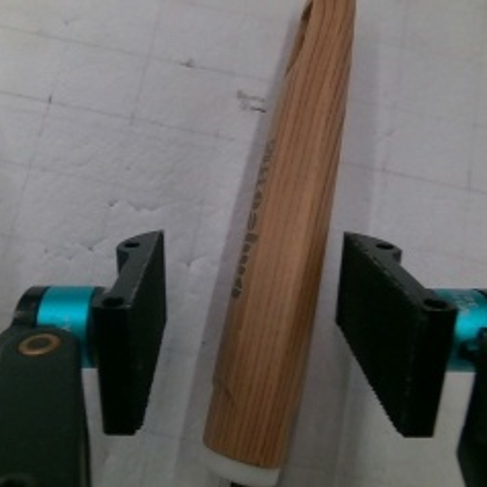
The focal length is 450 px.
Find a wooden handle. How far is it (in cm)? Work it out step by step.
Pixel: (279, 254)
Endpoints: (245, 233), (326, 248)
Size in the image = sqrt((326 - 245)^2 + (248 - 233)^2) = 82 px
True size: about 1.8 cm
Depth = focal length * true size / size in the image = 450 * 1.8 / 82 = 9.9 cm
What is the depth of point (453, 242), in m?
0.12
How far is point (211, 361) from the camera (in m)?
0.11
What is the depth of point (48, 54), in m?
0.13
